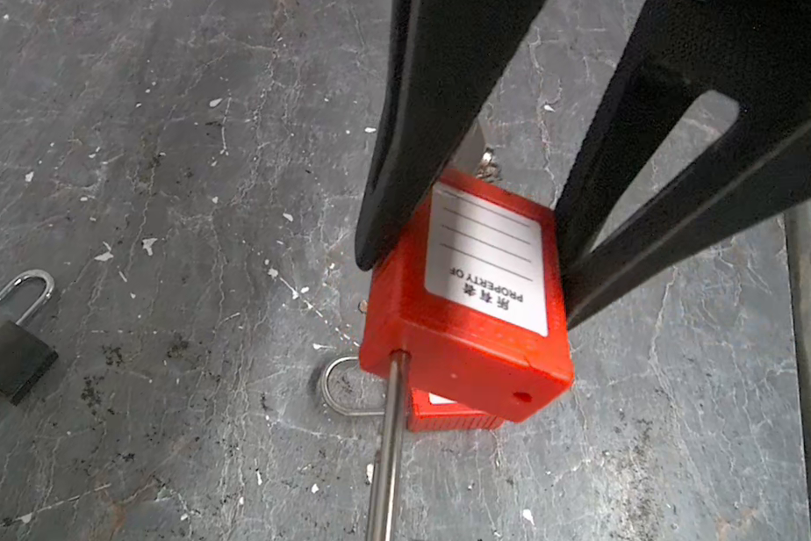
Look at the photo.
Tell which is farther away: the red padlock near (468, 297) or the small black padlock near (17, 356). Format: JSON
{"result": "small black padlock"}
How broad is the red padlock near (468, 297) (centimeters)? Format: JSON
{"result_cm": 3.9}
